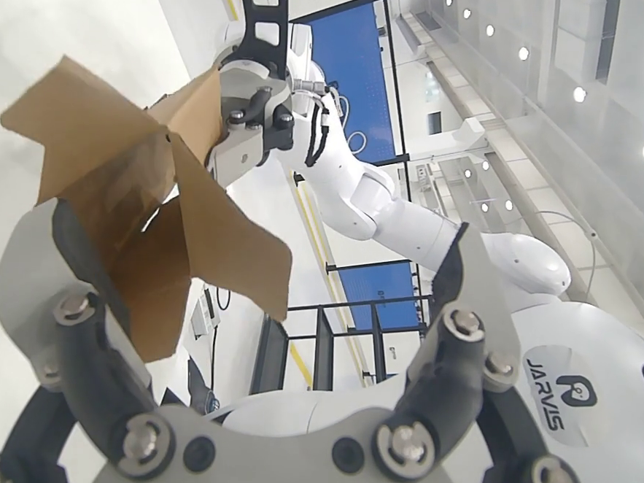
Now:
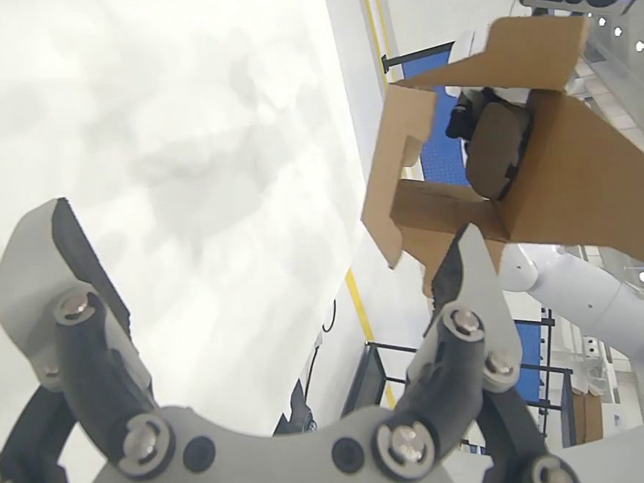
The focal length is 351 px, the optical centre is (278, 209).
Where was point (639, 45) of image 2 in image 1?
[466, 13]
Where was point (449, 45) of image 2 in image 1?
[305, 18]
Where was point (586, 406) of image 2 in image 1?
hidden
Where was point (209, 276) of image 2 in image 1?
hidden
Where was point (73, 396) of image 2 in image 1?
on the gripper
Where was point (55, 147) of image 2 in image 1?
out of view
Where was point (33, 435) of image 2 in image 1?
on the gripper
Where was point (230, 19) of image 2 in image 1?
[16, 1]
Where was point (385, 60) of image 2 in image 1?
hidden
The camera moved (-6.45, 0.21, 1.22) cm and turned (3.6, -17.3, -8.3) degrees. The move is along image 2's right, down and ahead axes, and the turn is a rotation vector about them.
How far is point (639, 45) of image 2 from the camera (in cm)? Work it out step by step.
In image 1: (466, 13)
Lens distortion: too large to triangulate
Depth by eye ≈ 468.3 cm
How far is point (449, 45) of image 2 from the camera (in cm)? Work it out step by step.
In image 1: (305, 18)
Lens distortion: small
Without the rotation = (305, 18) rotated by (-3.6, 17.3, 8.3) degrees = (443, 45)
Disparity in x = 443 - 449 = -6 px, too small to triangulate
Depth by eye ≈ 258.4 cm
